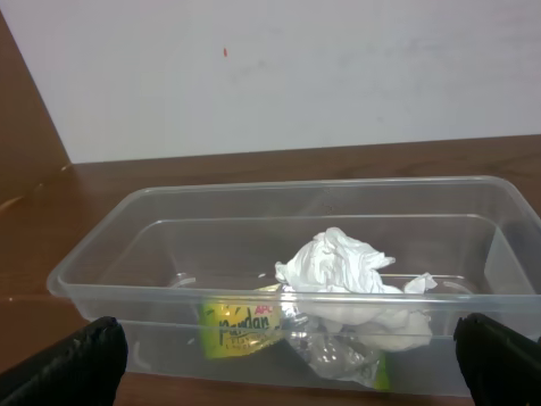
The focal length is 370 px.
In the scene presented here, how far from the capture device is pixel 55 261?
0.45 m

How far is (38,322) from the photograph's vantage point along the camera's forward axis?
0.36 m

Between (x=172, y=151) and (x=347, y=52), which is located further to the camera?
(x=172, y=151)

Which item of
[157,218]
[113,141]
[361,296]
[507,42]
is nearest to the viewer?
[361,296]

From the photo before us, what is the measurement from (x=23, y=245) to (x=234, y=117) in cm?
35.3

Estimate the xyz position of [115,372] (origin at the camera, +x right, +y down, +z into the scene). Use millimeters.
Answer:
(-38, 42, 92)

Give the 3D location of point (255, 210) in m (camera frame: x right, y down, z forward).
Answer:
(-0.013, 0.007, 0.329)

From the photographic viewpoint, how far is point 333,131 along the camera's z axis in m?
0.60

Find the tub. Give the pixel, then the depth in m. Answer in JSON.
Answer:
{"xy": [314, 215], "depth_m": 0.319}

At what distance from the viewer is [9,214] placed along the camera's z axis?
0.58m

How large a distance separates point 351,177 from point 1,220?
20.75 inches

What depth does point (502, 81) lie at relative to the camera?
510 mm

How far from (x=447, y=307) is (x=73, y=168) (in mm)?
712

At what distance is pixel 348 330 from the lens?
247 mm

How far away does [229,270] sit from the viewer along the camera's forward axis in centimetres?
36.9

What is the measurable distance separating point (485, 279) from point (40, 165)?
71.0cm

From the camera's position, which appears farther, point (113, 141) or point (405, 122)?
point (113, 141)

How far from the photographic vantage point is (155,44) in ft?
1.92
